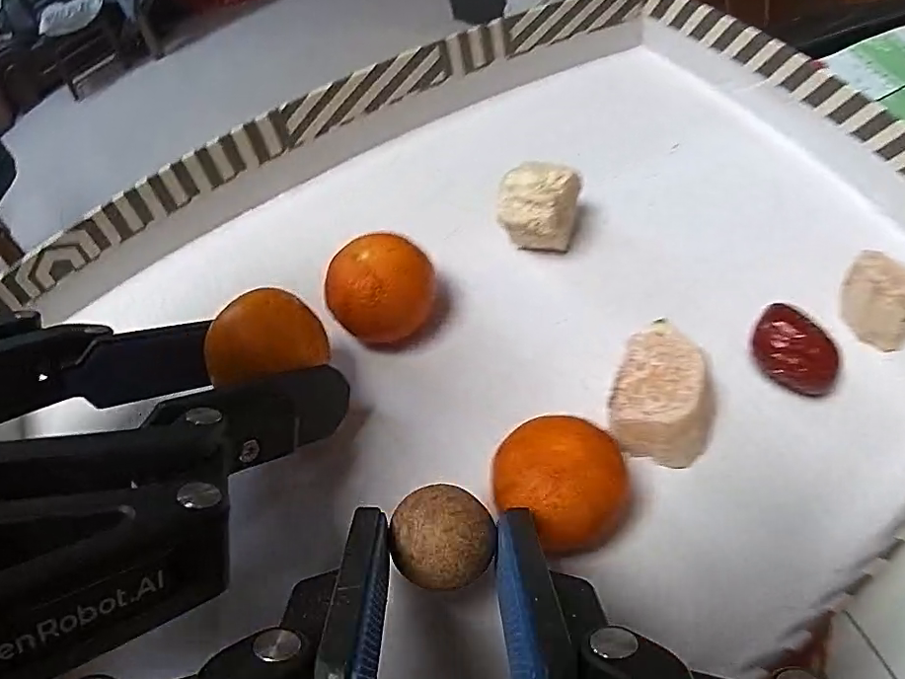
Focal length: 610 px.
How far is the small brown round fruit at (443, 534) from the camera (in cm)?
12.0
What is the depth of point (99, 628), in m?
0.070
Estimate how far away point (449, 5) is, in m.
2.275
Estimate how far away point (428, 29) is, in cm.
213.8
